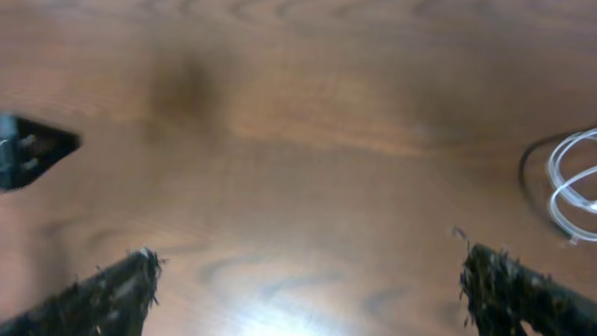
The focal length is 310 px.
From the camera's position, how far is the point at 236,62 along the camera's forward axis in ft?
1.816

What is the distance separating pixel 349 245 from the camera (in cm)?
43.8

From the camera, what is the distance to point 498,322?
0.082 meters

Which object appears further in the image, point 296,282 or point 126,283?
point 296,282

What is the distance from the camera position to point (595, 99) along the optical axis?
1.413 ft

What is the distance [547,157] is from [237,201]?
44.2 centimetres

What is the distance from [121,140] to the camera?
0.553m

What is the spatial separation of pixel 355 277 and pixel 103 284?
1.285ft

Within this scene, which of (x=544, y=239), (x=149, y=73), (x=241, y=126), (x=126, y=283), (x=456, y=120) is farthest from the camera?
(x=149, y=73)

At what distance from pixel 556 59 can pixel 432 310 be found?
0.405m

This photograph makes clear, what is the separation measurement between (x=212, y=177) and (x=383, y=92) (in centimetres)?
30.2

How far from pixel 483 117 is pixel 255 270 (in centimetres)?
39.9

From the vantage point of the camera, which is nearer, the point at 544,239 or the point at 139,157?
the point at 544,239

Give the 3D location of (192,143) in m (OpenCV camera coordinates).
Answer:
(-0.178, -0.042, 0.525)

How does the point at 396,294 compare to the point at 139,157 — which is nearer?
the point at 396,294

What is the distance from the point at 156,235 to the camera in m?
0.494

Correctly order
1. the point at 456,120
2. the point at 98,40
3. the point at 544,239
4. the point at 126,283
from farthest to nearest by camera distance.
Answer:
the point at 98,40
the point at 456,120
the point at 544,239
the point at 126,283

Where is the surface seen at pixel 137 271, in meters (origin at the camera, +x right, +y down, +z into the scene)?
(-0.045, 0.029, 0.088)

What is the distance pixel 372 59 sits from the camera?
1.666ft

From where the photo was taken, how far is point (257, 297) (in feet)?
1.449

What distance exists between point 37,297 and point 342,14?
691mm

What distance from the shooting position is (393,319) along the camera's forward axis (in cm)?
40.4

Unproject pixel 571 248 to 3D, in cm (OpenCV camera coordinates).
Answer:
(34.2, 10.1, 38.9)
